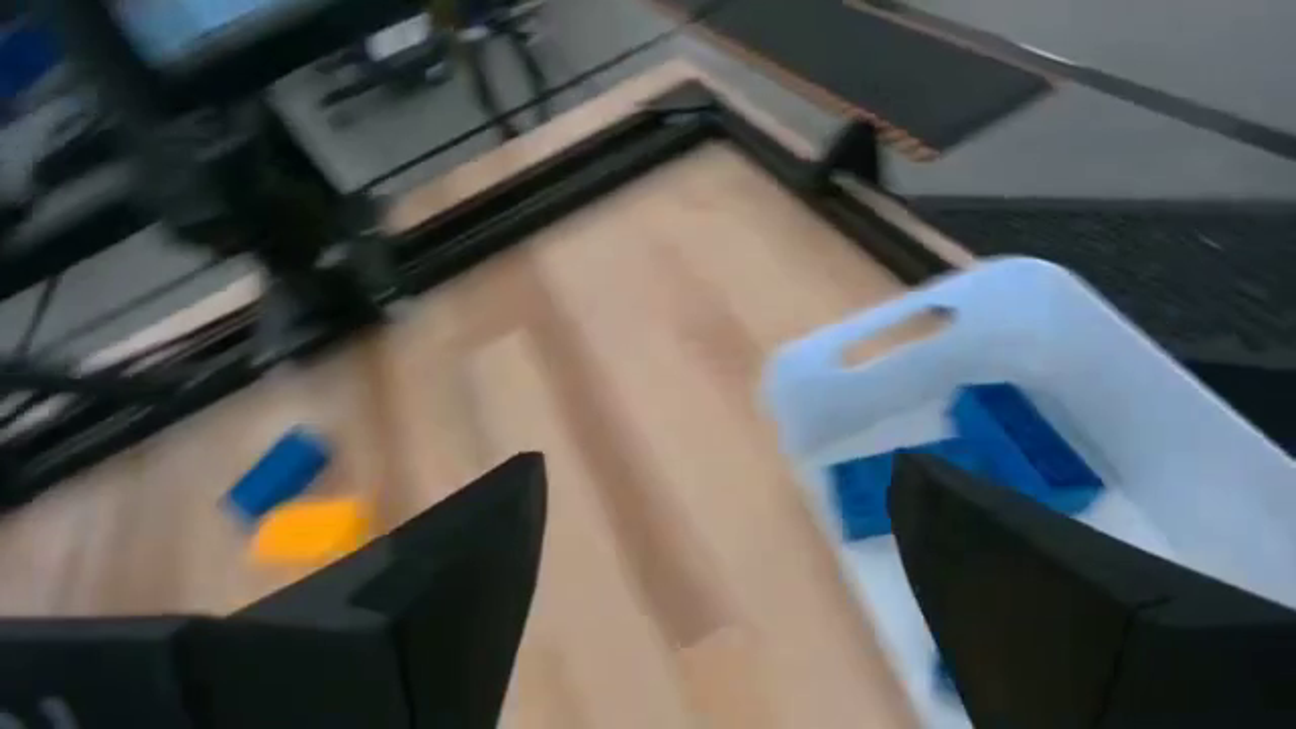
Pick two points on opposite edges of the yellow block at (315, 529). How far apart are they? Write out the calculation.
Real size ~ 6.9 cm
Opposite edges: (257, 533), (370, 527)
Apparent size = sqrt((370 - 257)**2 + (533 - 527)**2) = 113 px
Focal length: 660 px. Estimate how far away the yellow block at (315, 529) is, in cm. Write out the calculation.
Distance = focal length * real size / apparent size = 660 * 6.9 / 113 = 40.3 cm
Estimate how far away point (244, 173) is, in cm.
43.4
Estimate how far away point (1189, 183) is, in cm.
136.1
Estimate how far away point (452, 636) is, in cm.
6.9
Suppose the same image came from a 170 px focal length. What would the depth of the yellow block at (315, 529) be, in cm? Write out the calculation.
Distance = focal length * real size / apparent size = 170 * 6.9 / 113 = 10.4 cm
